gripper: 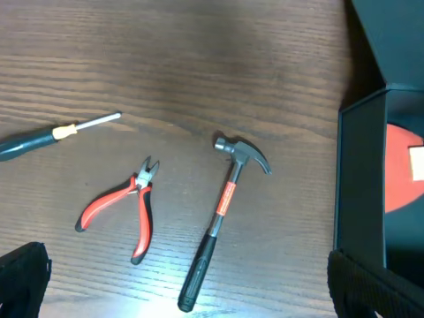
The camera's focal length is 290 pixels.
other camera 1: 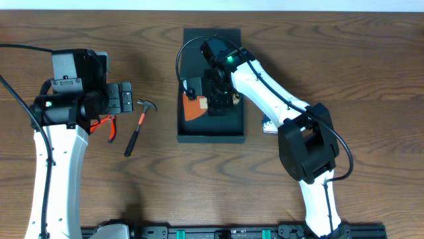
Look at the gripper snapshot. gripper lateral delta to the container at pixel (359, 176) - Right by 160 mm.
